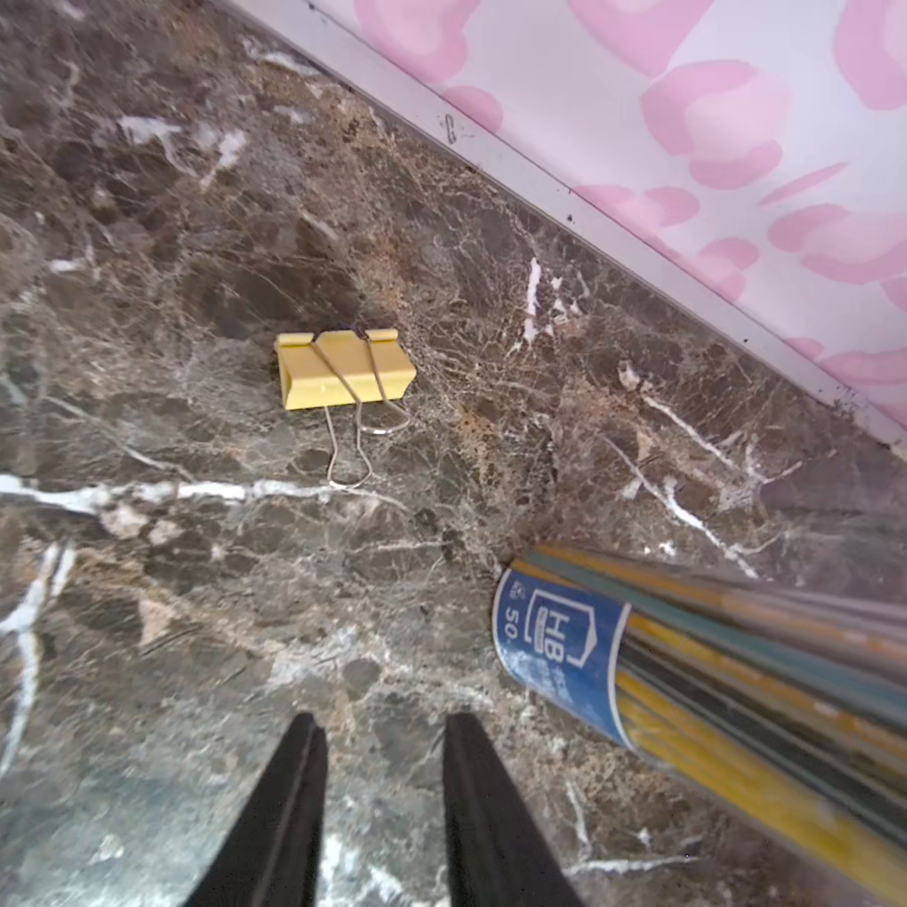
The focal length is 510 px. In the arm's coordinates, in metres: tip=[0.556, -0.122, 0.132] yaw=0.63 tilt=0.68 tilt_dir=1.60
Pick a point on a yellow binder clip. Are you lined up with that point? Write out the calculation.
Yellow binder clip: at (338, 369)
Going straight down, the gripper lands at: (266, 613)
Error right in the picture ≈ 0.021 m
Error up in the picture ≈ 0.087 m
Picture right, in the arm's axes = (cos(yaw), sin(yaw)) = (cos(0.63), sin(0.63)) = (0.808, 0.589)
Picture up, in the arm's axes = (-sin(yaw), cos(yaw)) = (-0.589, 0.808)
Move = error right × picture right + error up × picture up = 0.021 × (0.808, 0.589) + 0.087 × (-0.589, 0.808) = (-0.034, 0.083) m
Goal = tip + move = (0.556, -0.122) + (-0.034, 0.083) = (0.522, -0.039) m
Length of the move = √((-0.034)² + 0.083²) = 0.090 m
Lined up (within 0.02 m)? 0.090 ≥ 0.02, so no
